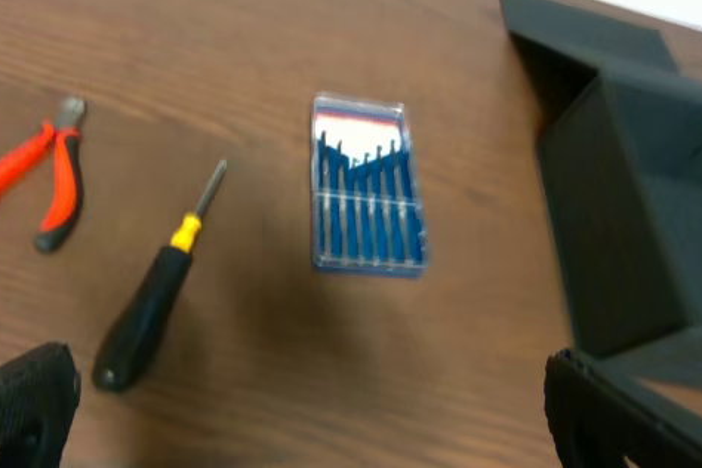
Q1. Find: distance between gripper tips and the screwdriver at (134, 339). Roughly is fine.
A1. around 0.16 meters

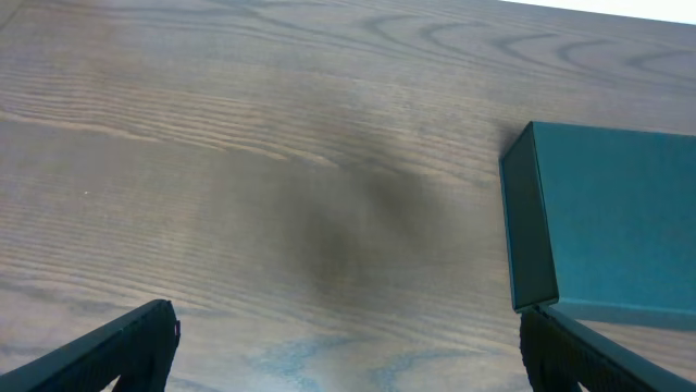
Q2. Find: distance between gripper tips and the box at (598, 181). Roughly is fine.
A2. around 0.33 meters

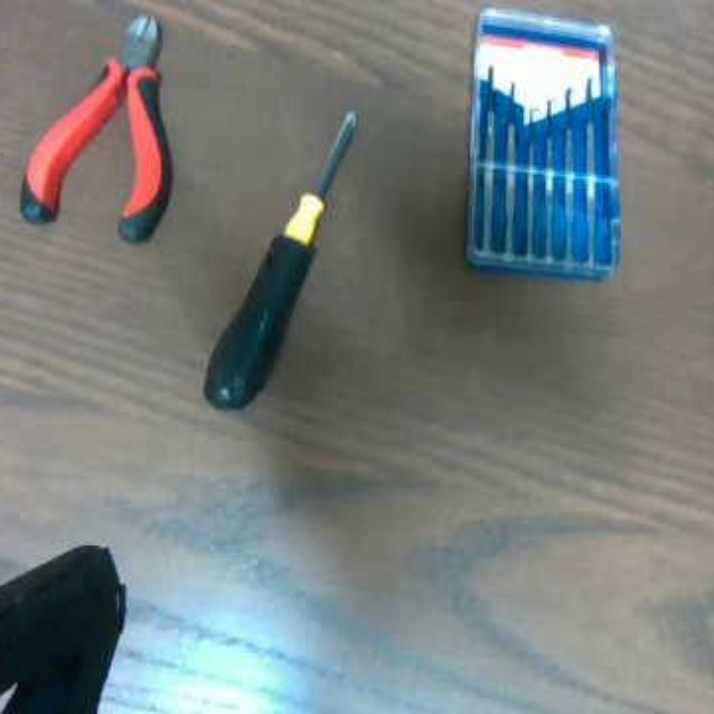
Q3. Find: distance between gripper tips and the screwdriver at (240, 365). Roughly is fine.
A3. around 0.18 meters

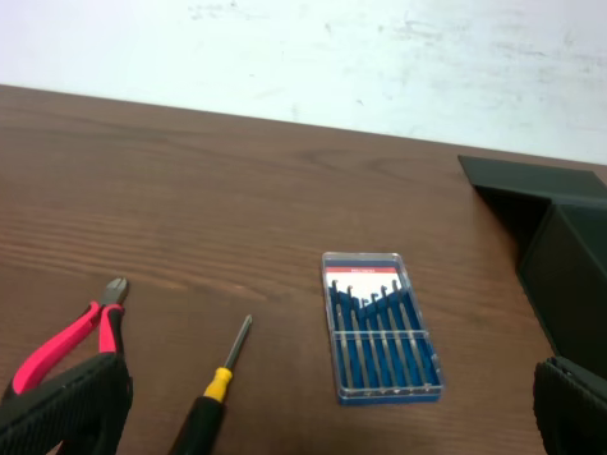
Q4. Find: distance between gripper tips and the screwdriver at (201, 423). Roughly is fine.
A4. around 0.17 meters

